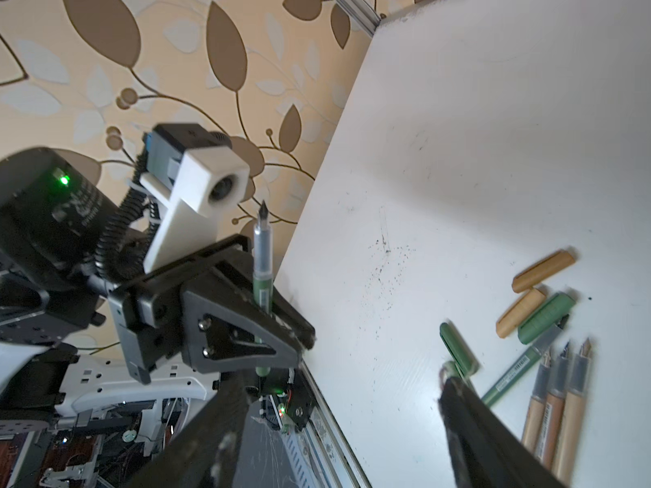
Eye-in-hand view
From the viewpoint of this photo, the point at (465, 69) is 402 millimeters away.
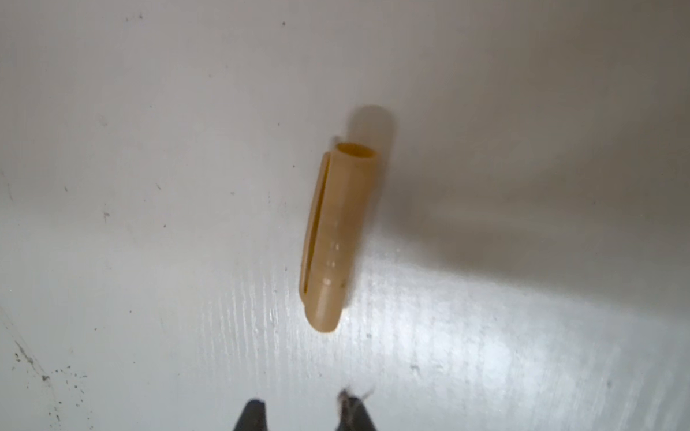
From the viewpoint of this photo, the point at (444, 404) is 132 millimeters away.
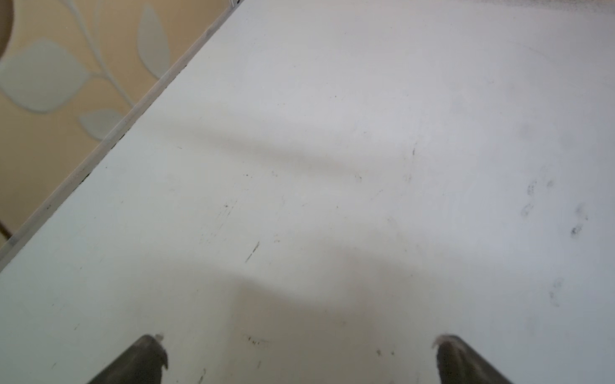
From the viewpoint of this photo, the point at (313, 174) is 193 millimeters away.
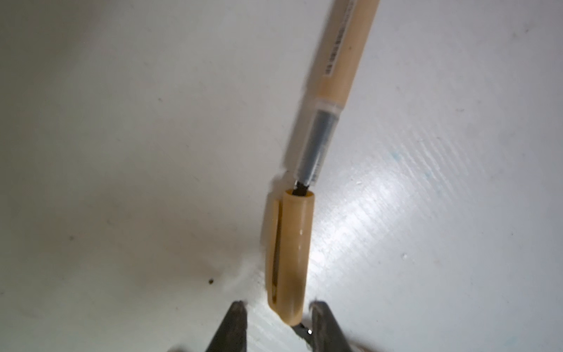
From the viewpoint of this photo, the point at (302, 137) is 98 millimeters away.
